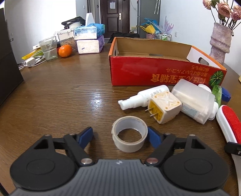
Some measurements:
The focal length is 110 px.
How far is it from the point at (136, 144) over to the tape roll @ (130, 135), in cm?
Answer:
3.5 centimeters
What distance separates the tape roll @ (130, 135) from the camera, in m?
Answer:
0.159 meters
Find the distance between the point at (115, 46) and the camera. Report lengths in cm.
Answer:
31.4 centimeters
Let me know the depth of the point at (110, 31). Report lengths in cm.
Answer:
404.2 centimeters
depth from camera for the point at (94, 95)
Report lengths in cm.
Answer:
22.9 centimeters
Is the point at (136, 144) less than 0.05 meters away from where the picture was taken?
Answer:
No
